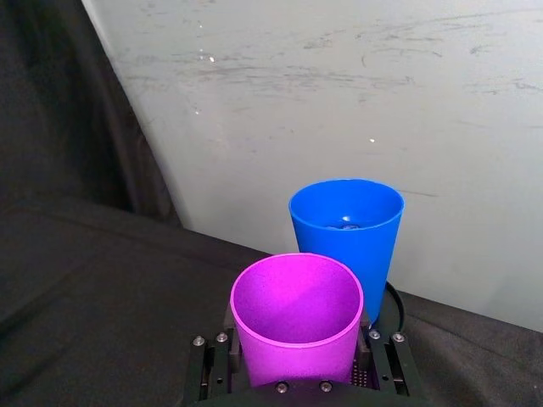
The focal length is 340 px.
Along the viewing direction, how far away is the spot at pixel x=522, y=205, in inches? Leave out the unit.
18.7
Judging by depth only, is the spot at pixel x=25, y=19 nearer to the viewer than the spot at pixel x=147, y=260?
No.
I want to know how far the spot at pixel x=518, y=106 is from the camera. (in inches) Leave out the unit.
16.3
For this image, determine the depth of the spot at pixel x=41, y=227. (in inches) Leave out the unit.
22.7
nearer the camera? the spot at pixel x=342, y=115 or the spot at pixel x=305, y=195
spot at pixel x=305, y=195
What's the length of the vector from the spot at pixel x=522, y=205 to the spot at pixel x=25, y=19, in inches? Leave out the unit.
35.9
How distant is the spot at pixel x=518, y=106 from the spot at pixel x=342, y=115, in inches? Leave out the unit.
9.4
